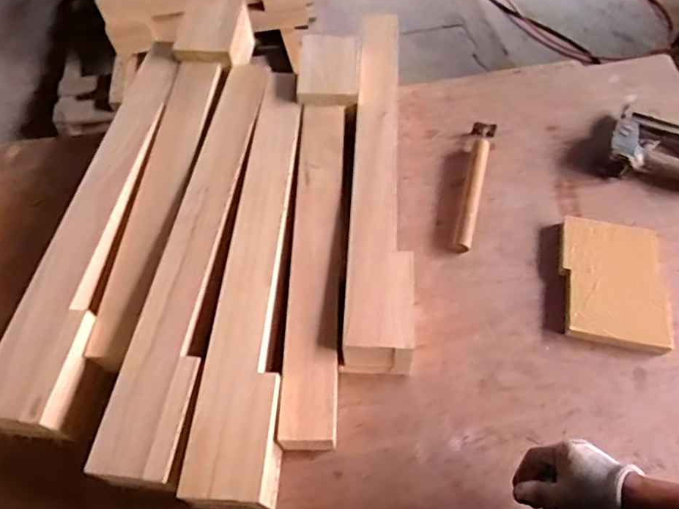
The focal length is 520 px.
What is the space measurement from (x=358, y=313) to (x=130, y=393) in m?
0.311

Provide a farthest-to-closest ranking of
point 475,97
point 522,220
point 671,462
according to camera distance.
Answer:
point 475,97
point 522,220
point 671,462

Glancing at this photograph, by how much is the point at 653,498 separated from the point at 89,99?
2.421m

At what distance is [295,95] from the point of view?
96.5cm

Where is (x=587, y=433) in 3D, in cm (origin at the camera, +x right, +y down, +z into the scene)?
(35.9, 26.0, 73.2)

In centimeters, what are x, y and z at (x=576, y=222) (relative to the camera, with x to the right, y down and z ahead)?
(40.7, -5.5, 86.9)

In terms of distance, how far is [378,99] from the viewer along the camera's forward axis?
3.202 ft

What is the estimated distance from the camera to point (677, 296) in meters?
0.823

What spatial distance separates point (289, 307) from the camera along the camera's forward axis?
0.755 metres

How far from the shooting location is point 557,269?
0.863 metres

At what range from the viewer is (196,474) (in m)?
0.636

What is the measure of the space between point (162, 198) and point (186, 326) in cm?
23.3

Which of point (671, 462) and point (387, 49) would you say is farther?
point (387, 49)

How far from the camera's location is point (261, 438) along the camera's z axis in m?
0.661

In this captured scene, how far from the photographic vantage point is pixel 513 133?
3.403 feet

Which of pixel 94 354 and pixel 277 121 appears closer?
pixel 94 354

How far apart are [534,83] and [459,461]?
0.794m

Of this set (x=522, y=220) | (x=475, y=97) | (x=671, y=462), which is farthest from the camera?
(x=475, y=97)

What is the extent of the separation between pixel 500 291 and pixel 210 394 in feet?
1.571

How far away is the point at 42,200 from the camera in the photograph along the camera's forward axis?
105.8cm

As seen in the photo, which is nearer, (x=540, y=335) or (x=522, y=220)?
(x=540, y=335)

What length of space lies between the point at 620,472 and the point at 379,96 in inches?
28.61

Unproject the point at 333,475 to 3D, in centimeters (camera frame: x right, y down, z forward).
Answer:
(-0.7, 30.7, 72.6)
